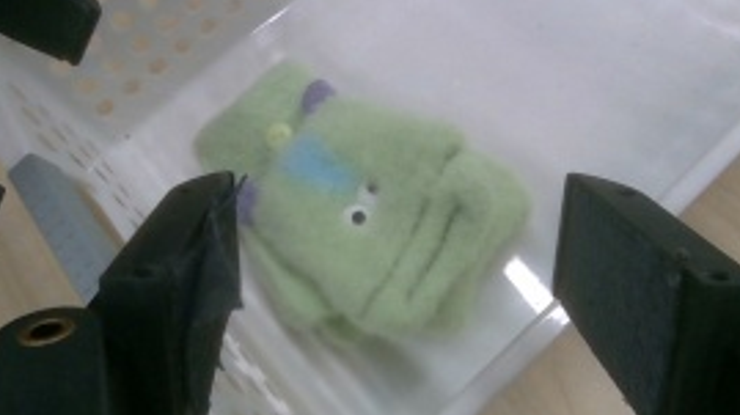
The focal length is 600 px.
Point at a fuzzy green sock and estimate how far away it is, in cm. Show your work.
Position in the image: (381, 215)
Opposite edges: (302, 326), (387, 112)
Size in pixels = √((387 - 302)² + (326 - 112)²) = 230 px
Real size ≈ 7.7 cm
Distance from the camera = focal length · real size / size in pixels = 600 · 7.7 / 230 = 20.1 cm
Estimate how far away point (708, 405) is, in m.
0.07
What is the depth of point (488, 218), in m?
0.18
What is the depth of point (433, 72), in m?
0.27
